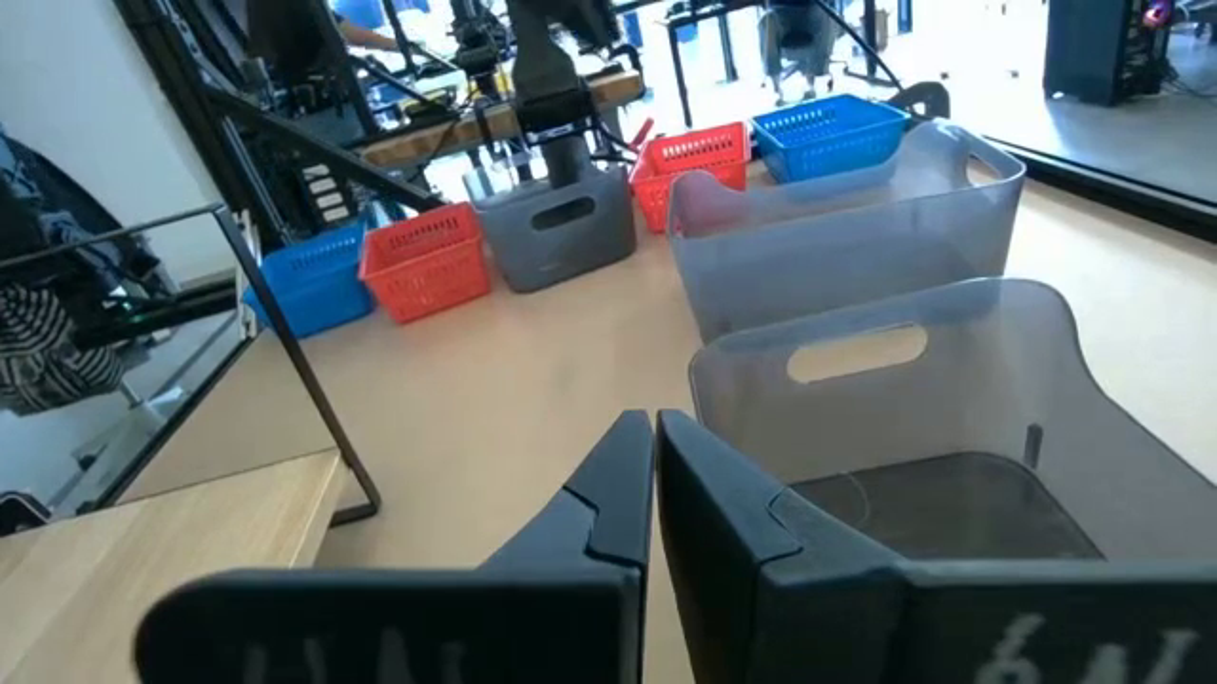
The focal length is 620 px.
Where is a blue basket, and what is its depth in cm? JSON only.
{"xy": [809, 151], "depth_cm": 54.3}
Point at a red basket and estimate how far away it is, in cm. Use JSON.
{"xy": [424, 274], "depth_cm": 56.3}
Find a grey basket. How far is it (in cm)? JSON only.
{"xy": [805, 247], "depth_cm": 35.8}
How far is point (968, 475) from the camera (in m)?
0.266
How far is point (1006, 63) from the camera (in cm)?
346.7
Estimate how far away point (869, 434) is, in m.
0.273
